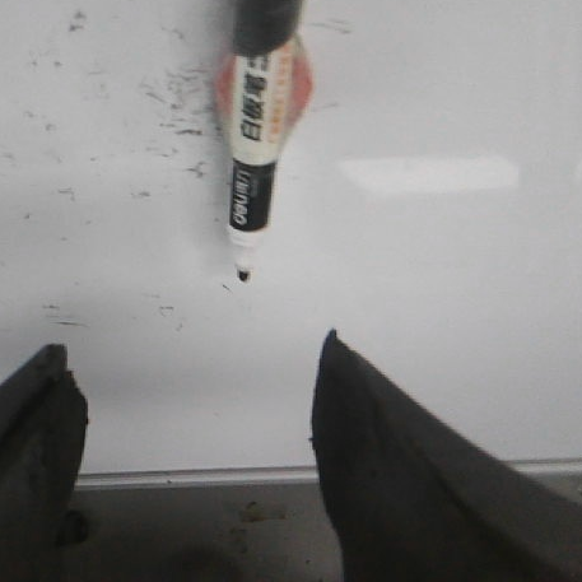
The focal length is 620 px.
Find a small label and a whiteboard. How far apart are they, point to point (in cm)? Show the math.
Small label: at (251, 190), depth ≈ 19.5 cm
Whiteboard: at (12, 156), depth ≈ 22.3 cm
Difference in the image plane ≈ 8.5 cm
Depth difference = 22.3 - 19.5 = 2.8 cm
Straight-line distance = sqrt(difference in the image plane^2 + depth difference^2) = sqrt(8.5^2 + 2.8^2) = 8.9 cm
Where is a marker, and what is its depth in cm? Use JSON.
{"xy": [262, 84], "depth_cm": 17.0}
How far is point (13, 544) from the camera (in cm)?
8.5
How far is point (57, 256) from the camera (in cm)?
25.6
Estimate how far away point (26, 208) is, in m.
0.240
